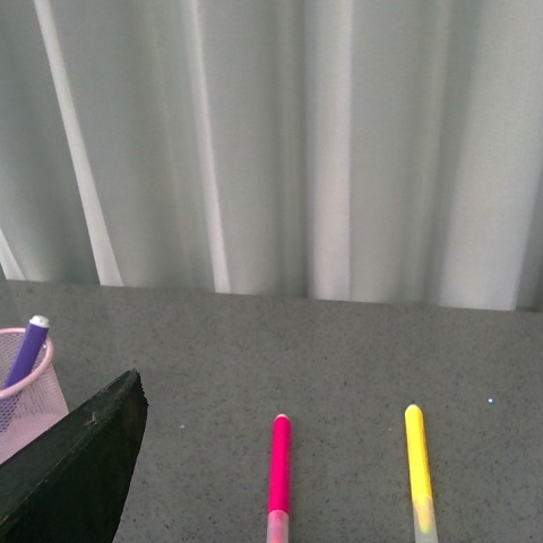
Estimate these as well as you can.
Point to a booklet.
I don't see any booklet in this image.
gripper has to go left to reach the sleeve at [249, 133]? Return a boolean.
No sleeve in view, so I can't say.
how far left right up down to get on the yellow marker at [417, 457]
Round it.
Move 0.08 m to the right and 0.25 m down.
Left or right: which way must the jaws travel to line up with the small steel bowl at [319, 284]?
This photo doesn't show any small steel bowl.
